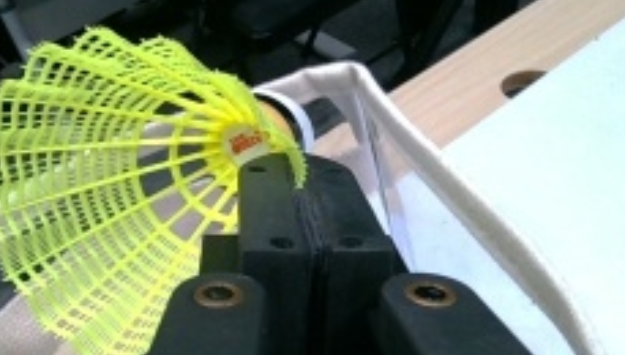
<question>What's the front-to-back distance from the surface at (287, 225) to the yellow plastic shuttlecock seen at (107, 192), relative to the camera? [centimetres]</question>
<answer>6.4 centimetres.</answer>
<question>How much distance lies between the surface at (287, 225) and the yellow plastic shuttlecock seen at (107, 192), point to point? [centimetres]</question>
<answer>8.3 centimetres.</answer>
<question>Is the surface at (487, 181) set back farther from the camera than the surface at (386, 4)?</question>
<answer>No.</answer>
<question>Which one is closer up, the surface at (162, 266) or the surface at (435, 258)?</question>
<answer>The surface at (162, 266).</answer>
<question>Which is more close to camera, the surface at (358, 230) or the surface at (216, 312)?</question>
<answer>The surface at (216, 312).</answer>
<question>Estimate the real-world distance between the surface at (386, 4) and the surface at (487, 181). [centimetres]</question>
<answer>157.6 centimetres.</answer>
